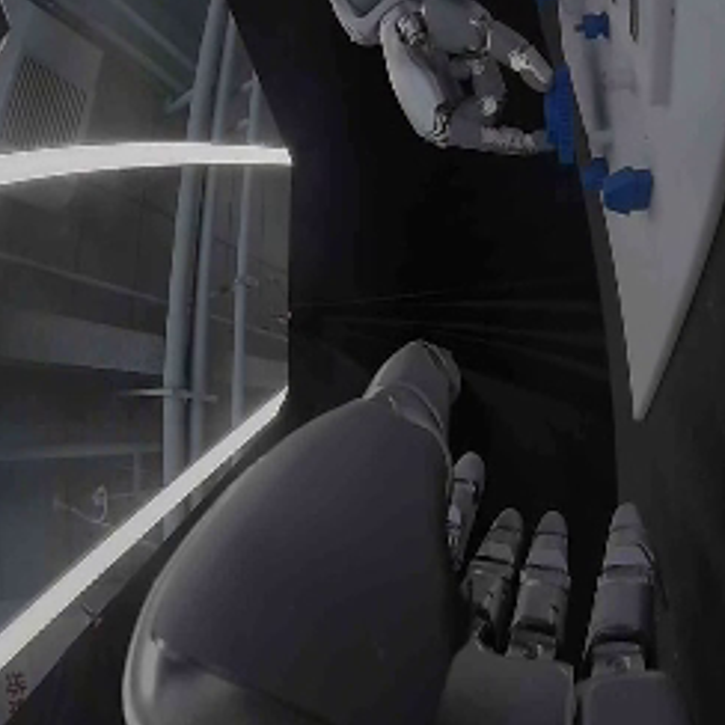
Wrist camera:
Tell me if the surface at (577, 1) is nearer to the camera than 40 centimeters. (yes/no) Answer: yes
Determine whether the surface at (161, 4) or the surface at (49, 494) is closer to the camera. Reply in plain English. Answer: I'd say the surface at (49, 494).
Range to the surface at (643, 319)? Reply in plain English. Answer: I'd say 16.5 centimeters.
Quick one: depth of the surface at (197, 444)? Reply in plain English. Answer: The camera is 230.3 centimeters from the surface at (197, 444).
Which is the more faraway one, the surface at (673, 479) or the surface at (711, 571)? Reply in plain English. Answer: The surface at (673, 479) is further.
